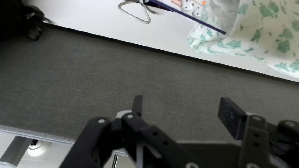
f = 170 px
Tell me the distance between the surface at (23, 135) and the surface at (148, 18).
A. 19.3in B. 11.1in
A
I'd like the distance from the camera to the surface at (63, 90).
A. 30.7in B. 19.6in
B
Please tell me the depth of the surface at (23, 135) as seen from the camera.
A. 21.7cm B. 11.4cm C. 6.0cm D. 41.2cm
D
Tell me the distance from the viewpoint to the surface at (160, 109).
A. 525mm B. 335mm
A
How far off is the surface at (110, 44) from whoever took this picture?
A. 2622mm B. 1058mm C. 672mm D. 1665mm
C
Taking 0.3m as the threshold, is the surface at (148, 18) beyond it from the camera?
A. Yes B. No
A
